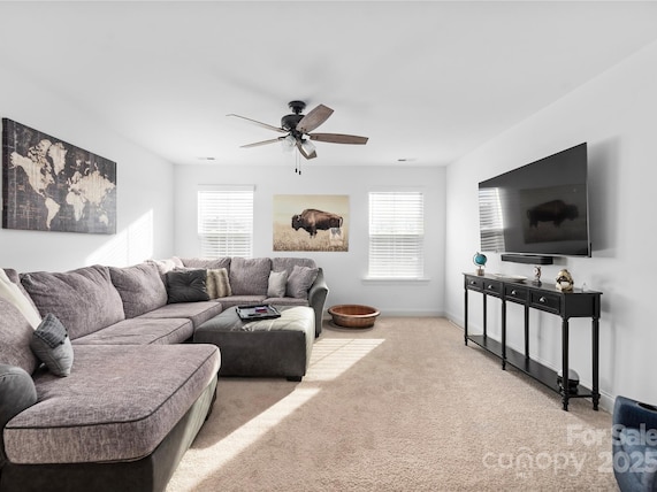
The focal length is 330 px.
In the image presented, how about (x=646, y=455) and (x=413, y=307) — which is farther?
(x=413, y=307)

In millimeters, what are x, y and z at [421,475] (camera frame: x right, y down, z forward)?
(482, 1192, 1706)

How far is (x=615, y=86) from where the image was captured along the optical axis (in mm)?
2393

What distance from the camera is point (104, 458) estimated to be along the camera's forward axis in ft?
4.15

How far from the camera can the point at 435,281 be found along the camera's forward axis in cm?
543

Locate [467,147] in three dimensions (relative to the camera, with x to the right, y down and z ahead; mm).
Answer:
(1837, -1301, 4371)

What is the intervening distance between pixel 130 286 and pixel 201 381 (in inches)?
77.2

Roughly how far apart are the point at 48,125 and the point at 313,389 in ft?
10.3

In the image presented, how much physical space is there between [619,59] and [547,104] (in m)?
0.71

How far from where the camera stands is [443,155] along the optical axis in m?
4.76

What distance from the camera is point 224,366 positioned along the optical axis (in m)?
2.80

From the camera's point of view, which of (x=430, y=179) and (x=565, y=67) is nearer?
(x=565, y=67)

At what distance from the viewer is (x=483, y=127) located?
360cm

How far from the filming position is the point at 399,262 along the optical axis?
17.8ft

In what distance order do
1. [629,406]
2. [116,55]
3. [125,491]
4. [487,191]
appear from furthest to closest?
[487,191], [116,55], [629,406], [125,491]

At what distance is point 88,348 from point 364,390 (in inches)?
79.4

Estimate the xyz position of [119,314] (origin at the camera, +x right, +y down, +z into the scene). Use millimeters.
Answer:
(-1935, 632, 2937)

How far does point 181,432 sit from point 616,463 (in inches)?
81.3

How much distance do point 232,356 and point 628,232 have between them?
10.2 ft

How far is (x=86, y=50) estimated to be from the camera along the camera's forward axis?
2079 millimetres

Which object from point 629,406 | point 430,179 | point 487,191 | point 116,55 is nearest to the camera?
point 629,406

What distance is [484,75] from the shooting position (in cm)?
247

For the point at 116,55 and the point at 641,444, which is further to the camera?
the point at 116,55
